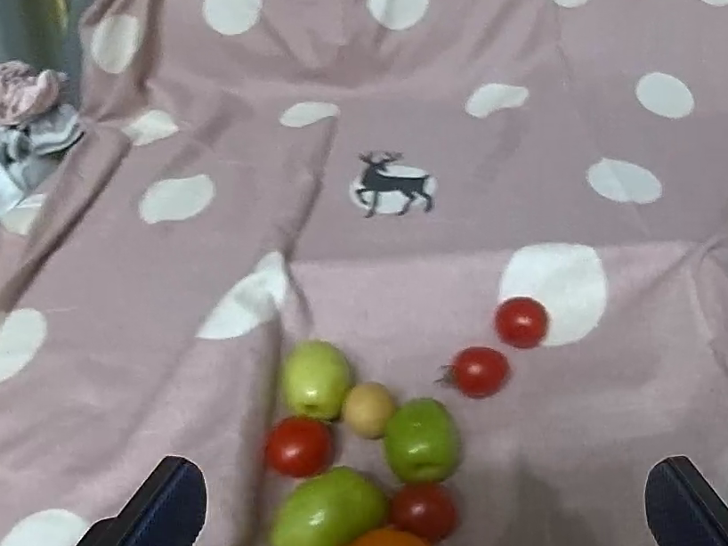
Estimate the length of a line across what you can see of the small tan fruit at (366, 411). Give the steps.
Actual size ≈ 2.8 cm
Edges: (354, 435), (380, 384)
Apparent size = sqrt((380 - 354)^2 + (435 - 384)^2) = 57 px
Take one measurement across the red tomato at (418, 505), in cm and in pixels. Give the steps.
Actual size ≈ 2.9 cm
Edges: (394, 495), (457, 523)
Apparent size = sqrt((457 - 394)^2 + (523 - 495)^2) = 69 px
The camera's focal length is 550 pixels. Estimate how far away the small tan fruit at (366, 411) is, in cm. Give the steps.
Depth = focal length * actual size / apparent size = 550 * 2.8 / 57 = 27.0 cm
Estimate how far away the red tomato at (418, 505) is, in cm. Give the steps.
Depth = focal length * actual size / apparent size = 550 * 2.9 / 69 = 23.1 cm
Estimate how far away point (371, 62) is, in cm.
56.8
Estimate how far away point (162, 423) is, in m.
0.26
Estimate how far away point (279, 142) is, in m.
0.50
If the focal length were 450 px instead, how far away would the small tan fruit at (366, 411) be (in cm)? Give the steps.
Depth = focal length * actual size / apparent size = 450 * 2.8 / 57 = 22.1 cm
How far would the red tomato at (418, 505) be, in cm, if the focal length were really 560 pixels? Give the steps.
Depth = focal length * actual size / apparent size = 560 * 2.9 / 69 = 23.5 cm
